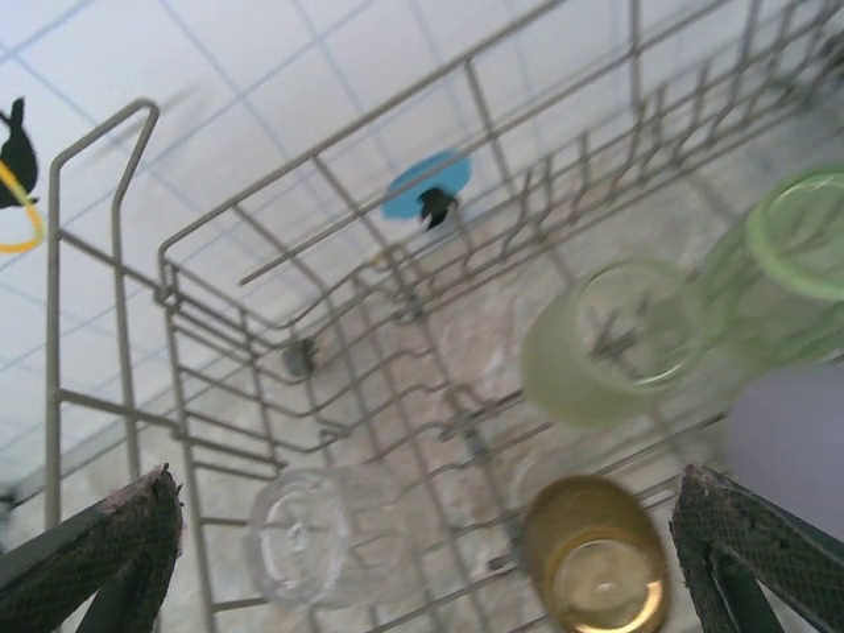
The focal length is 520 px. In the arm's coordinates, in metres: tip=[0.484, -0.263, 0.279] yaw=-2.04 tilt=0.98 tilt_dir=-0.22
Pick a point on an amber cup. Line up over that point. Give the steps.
Amber cup: pixel (594, 554)
Where the gripper would land: (552, 540)
Error right in the picture ≈ 0.017 m
Error up in the picture ≈ -0.006 m
Picture right, in the arm's axes = (cos(yaw), sin(yaw)) = (cos(-2.04), sin(-2.04)) = (-0.452, -0.892)
Picture up, in the arm's axes = (-sin(yaw), cos(yaw)) = (0.892, -0.452)
Move = error right * picture right + error up * picture up = 0.017 * (-0.452, -0.892) + (-0.006) * (0.892, -0.452) = (-0.013, -0.012) m
New position = tip + move = (0.484, -0.263) + (-0.013, -0.012) = (0.471, -0.275) m
Length of the move = sqrt((-0.013)^2 + (-0.012)^2) = 0.018 m
Already lined up (within 0.02 m)? 0.018 < 0.02, so yes
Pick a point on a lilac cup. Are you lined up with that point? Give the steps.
Lilac cup: pixel (791, 422)
Where the gripper would land: (552, 540)
Error right in the picture ≈ 0.108 m
Error up in the picture ≈ 0.047 m
Picture right, in the arm's axes = (cos(yaw), sin(yaw)) = (cos(-2.04), sin(-2.04)) = (-0.452, -0.892)
Picture up, in the arm's axes = (-sin(yaw), cos(yaw)) = (0.892, -0.452)
Move = error right * picture right + error up * picture up = 0.108 * (-0.452, -0.892) + 0.047 * (0.892, -0.452) = (-0.007, -0.118) m
New position = tip + move = (0.484, -0.263) + (-0.007, -0.118) = (0.477, -0.381) m
Length of the move = sqrt((-0.007)^2 + (-0.118)^2) = 0.118 m
Lined up (within 0.02 m)? 0.118 >= 0.02, so no
